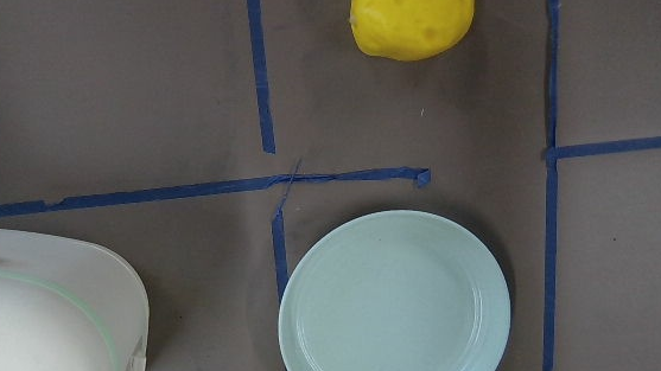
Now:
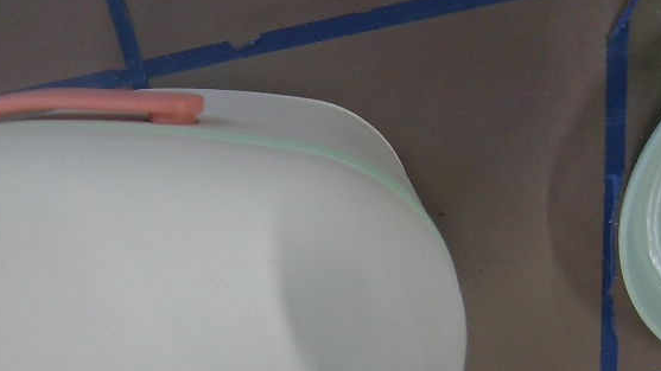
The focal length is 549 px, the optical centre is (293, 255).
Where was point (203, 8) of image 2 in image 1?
[27, 180]
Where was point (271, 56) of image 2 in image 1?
[70, 211]
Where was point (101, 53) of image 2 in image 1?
out of view
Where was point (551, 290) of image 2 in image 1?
[253, 370]
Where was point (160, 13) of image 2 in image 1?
out of view
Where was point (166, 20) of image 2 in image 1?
[2, 184]
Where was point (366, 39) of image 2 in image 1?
[130, 207]
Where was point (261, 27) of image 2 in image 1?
[64, 194]
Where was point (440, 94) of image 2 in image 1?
[177, 243]
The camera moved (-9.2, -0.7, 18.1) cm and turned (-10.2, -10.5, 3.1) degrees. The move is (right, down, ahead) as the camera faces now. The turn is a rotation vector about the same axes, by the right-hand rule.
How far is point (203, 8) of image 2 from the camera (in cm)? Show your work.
Same point in image 1: (27, 180)
Lens distortion: small
With the camera's turn undone = (27, 180) rotated by (10.2, 10.5, -3.1) degrees = (129, 97)
Disparity in y = 97 − 8 = 89 px
Pixels from centre = 97 − 255 = -158 px
Depth = (focal length × move down − pixels from centre × move ahead) ÷ disparity = (549 × (-0.7) − (-158) × 18.1) ÷ 89 = (-384.3 − (-2859.8)) ÷ 89 = 2475.5 ÷ 89 = 27.8 cm
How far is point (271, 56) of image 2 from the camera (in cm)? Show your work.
Same point in image 1: (70, 211)
Lens distortion: small
With the camera's turn undone = (70, 211) rotated by (10.2, 10.5, -3.1) degrees = (171, 125)
Disparity in x = 171 − 271 = -100 px
Pixels from centre = 171 − 293 = -122 px
Depth = (focal length × move right − pixels from centre × move ahead) ÷ disparity = (549 × (-9.2) − (-122) × 18.1) ÷ (-100) = (-5050.8 − (-2208.2)) ÷ (-100) = -2842.6 ÷ (-100) = 28.4 cm
